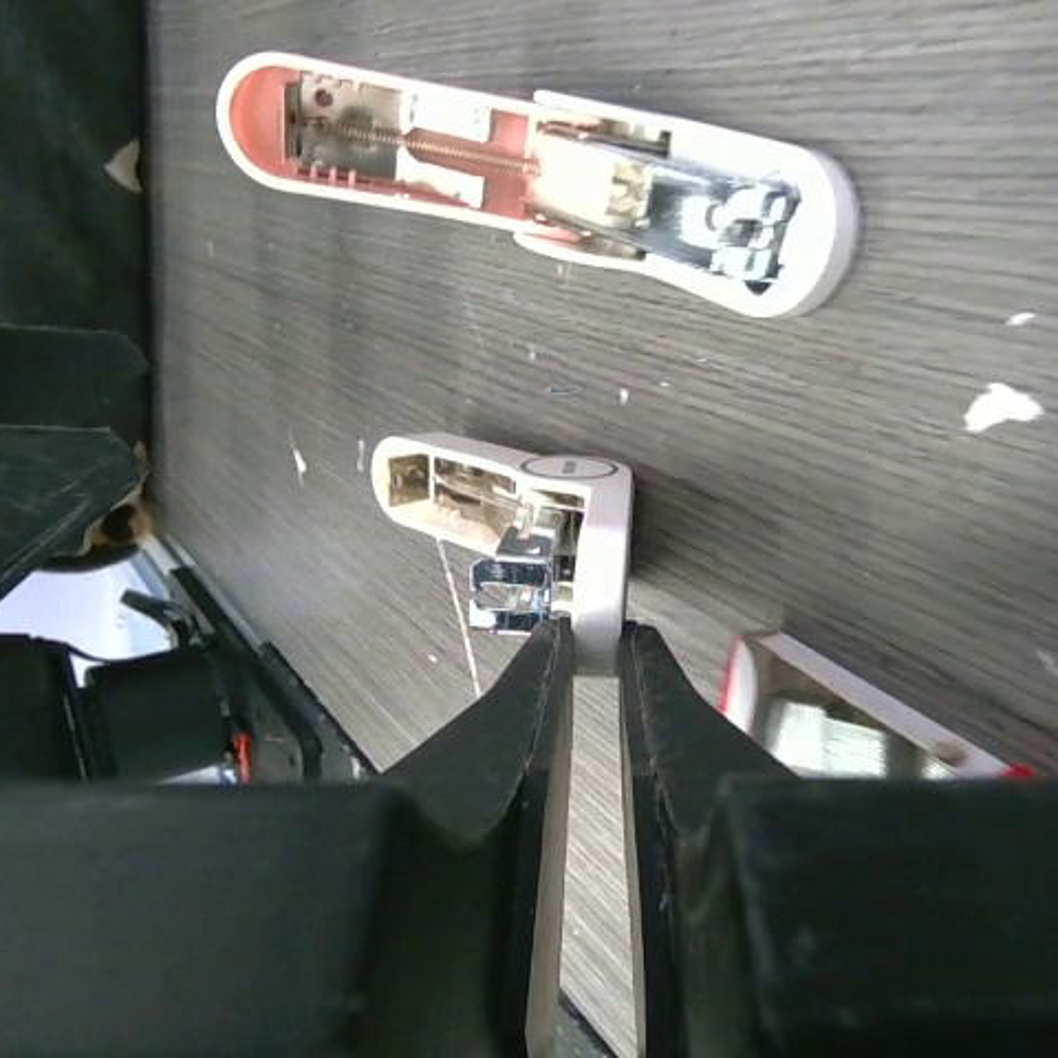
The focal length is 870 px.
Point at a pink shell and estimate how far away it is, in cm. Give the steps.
Pixel: (534, 173)
Endpoints: (222, 83), (854, 252)
Size in pixels = sqrt((854 - 222)^2 + (252 - 83)^2) = 654 px
True size: about 11.0 cm
Distance from the camera = focal length * true size / size in pixels = 870 * 11.0 / 654 = 14.6 cm
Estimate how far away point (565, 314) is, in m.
0.198
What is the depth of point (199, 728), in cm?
40.7
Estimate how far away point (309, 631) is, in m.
0.361
